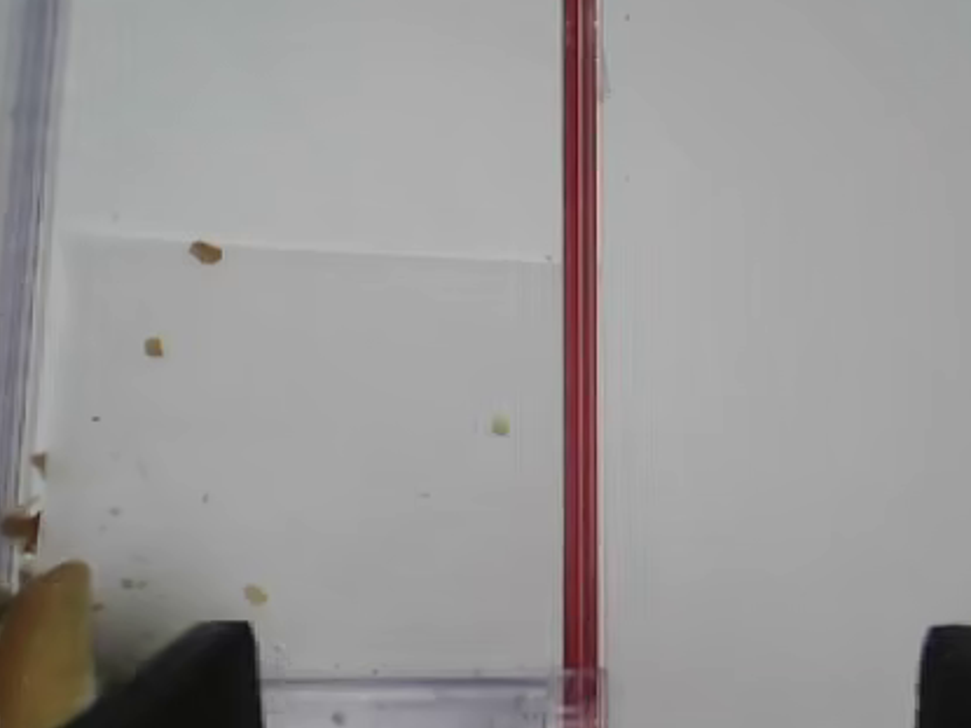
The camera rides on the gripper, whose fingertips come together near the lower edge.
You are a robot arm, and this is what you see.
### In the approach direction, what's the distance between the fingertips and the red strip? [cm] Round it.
around 28 cm

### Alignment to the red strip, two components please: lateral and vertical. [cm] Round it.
left: 0 cm, up: 5 cm

